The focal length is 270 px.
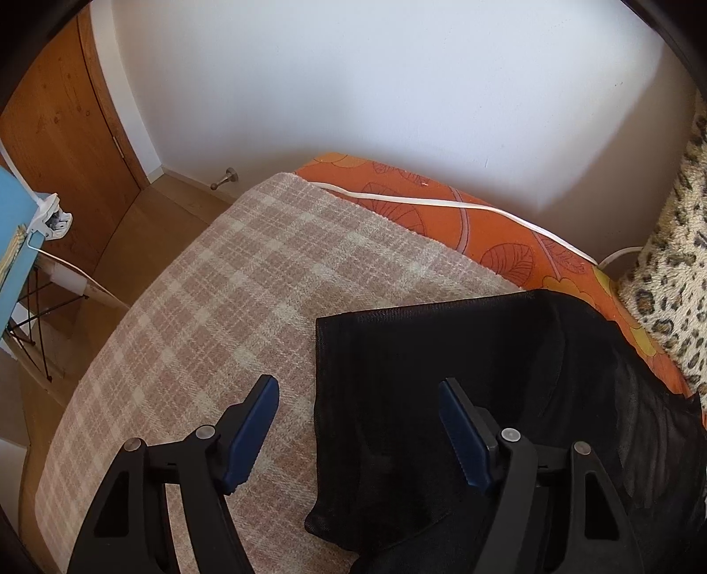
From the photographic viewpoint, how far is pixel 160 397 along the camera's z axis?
136mm

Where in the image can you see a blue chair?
(13,247)

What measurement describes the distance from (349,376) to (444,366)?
0.170 ft

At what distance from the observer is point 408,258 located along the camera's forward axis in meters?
0.18

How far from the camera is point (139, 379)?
0.14 metres

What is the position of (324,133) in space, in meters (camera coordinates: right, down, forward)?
(-0.051, -0.278, 0.379)

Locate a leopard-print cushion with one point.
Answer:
[676, 274]

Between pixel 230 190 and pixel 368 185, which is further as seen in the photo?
pixel 230 190

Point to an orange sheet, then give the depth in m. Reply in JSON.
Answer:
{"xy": [477, 234], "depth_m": 0.202}

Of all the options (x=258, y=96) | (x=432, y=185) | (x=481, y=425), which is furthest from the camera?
(x=258, y=96)

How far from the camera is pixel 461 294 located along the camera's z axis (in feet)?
0.55

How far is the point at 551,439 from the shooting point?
110mm

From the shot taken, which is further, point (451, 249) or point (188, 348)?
point (451, 249)

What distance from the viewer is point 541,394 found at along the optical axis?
0.12 m

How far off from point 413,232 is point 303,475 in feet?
0.59

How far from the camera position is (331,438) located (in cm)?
12.6

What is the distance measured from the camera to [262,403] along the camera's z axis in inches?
3.62

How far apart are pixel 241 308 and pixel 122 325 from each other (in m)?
0.12

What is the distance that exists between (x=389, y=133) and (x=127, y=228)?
1.07 meters

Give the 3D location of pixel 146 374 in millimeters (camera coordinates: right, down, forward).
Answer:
(-145, 49, 144)

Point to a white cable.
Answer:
(442,203)
